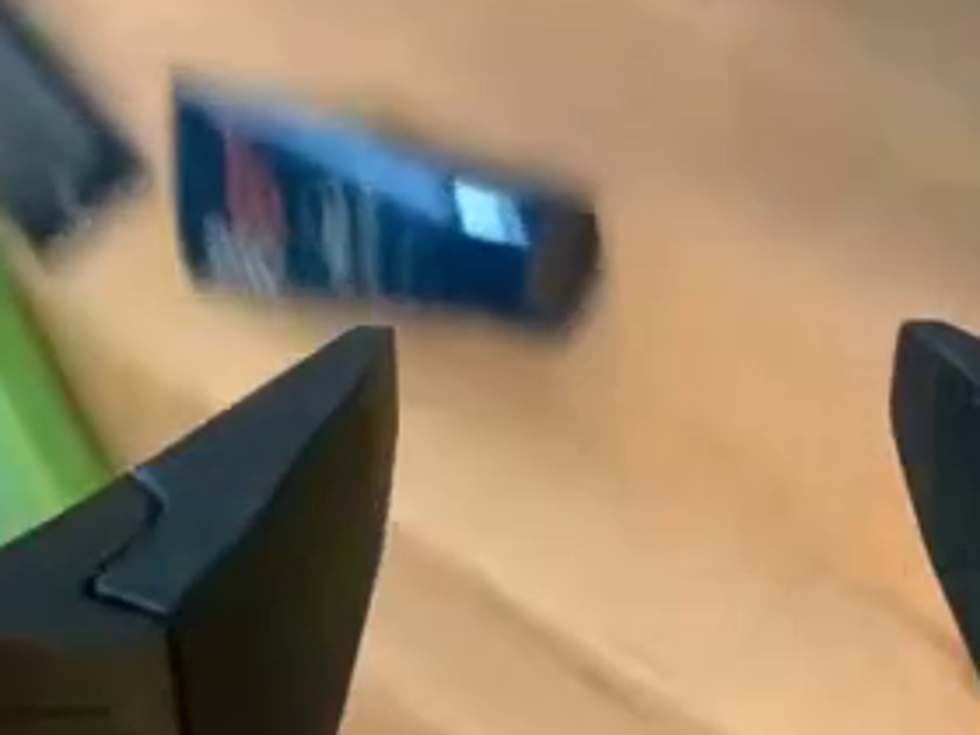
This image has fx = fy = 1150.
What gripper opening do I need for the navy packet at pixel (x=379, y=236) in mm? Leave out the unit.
35
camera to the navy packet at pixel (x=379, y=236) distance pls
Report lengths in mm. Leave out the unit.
226
